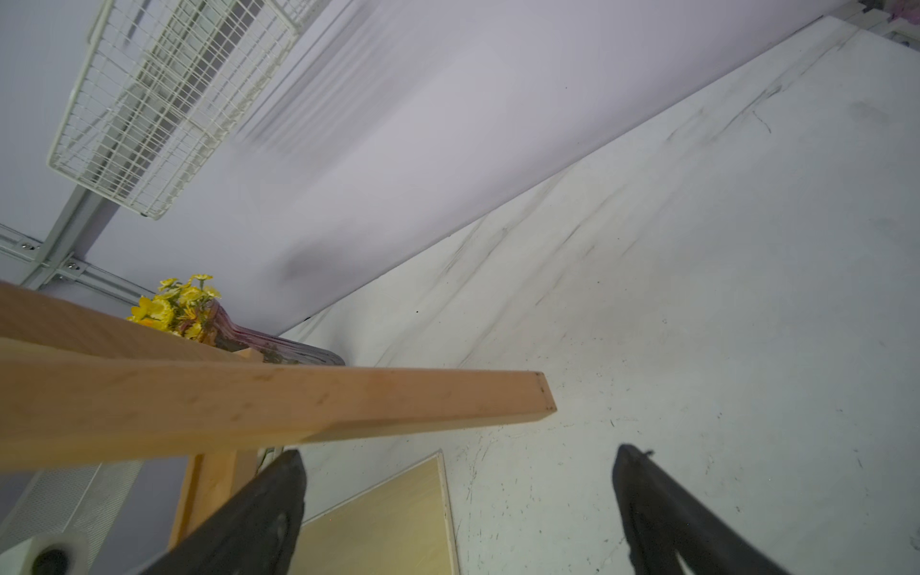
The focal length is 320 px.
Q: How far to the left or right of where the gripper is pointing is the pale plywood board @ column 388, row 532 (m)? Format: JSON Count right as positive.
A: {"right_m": -0.073}
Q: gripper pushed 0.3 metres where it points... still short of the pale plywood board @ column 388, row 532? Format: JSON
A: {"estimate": false}
